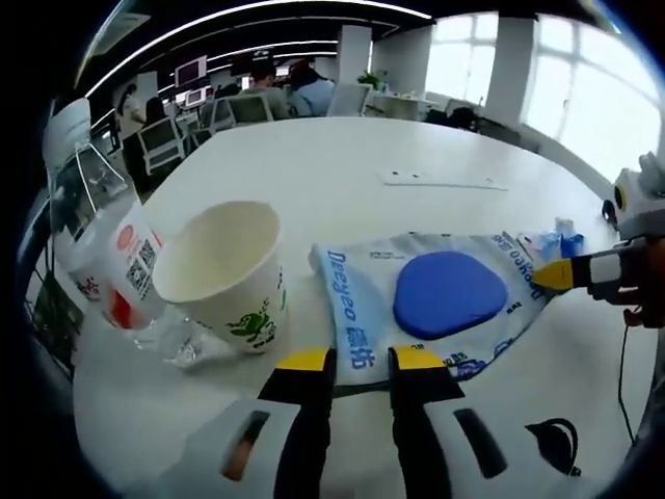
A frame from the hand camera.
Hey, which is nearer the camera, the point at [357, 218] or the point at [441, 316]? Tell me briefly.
Should be the point at [441, 316].
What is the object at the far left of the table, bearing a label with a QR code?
It is a clear plastic bottle.
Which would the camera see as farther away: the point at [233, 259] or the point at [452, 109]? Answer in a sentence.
My answer is the point at [452, 109].
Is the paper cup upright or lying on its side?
The paper cup is upright.
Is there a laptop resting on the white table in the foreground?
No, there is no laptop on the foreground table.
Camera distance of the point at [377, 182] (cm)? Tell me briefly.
Depth: 31.5 cm.
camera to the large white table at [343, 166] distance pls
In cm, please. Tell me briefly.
35.0 cm, roughly.
